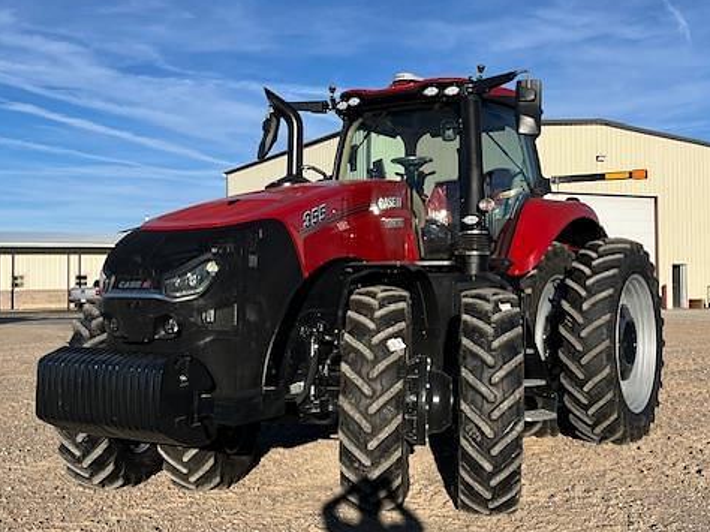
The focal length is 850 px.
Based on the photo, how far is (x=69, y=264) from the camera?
1760 inches

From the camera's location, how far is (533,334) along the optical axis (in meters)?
5.86

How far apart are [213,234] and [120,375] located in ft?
2.70

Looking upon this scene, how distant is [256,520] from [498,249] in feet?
7.74

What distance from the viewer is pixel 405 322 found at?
4.43m

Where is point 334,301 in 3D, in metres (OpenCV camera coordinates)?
(-0.11, 0.20, 4.83)

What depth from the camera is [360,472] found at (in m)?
4.38

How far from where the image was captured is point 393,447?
4367 millimetres

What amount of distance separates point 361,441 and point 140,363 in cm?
117

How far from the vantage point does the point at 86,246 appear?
145ft

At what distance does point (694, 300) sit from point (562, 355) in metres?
31.6

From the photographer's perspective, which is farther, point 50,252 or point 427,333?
point 50,252

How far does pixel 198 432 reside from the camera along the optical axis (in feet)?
13.4

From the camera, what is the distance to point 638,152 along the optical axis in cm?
3375

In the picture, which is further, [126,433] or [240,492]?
[240,492]

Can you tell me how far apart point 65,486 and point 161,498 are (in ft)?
2.54

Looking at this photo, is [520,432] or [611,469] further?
[611,469]

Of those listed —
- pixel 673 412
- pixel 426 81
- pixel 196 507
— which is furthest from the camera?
pixel 673 412

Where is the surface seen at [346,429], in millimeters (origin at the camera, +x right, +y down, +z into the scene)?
(-40, 834, 4359)

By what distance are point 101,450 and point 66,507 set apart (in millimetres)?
367

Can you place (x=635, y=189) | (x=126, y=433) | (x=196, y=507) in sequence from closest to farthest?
(x=126, y=433) < (x=196, y=507) < (x=635, y=189)

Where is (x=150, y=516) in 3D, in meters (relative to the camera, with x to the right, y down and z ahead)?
(-1.10, 1.35, 4.68)

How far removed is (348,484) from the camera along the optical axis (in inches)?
175
